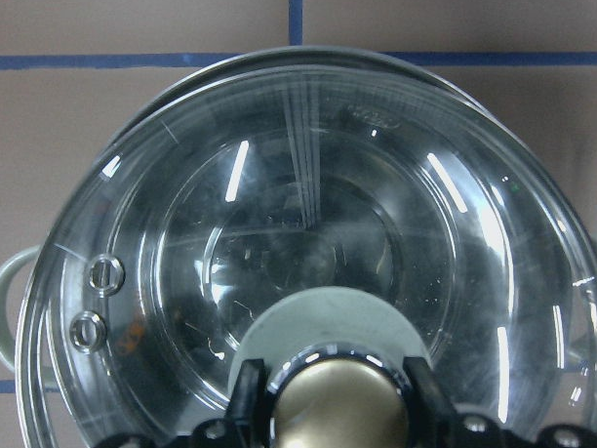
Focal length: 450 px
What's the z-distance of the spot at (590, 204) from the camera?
34 centimetres, roughly.

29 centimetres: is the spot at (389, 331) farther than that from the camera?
No

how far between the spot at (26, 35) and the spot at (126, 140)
Looks like 20 centimetres.

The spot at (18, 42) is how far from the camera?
32 centimetres or so.

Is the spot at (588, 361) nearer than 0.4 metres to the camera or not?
Yes

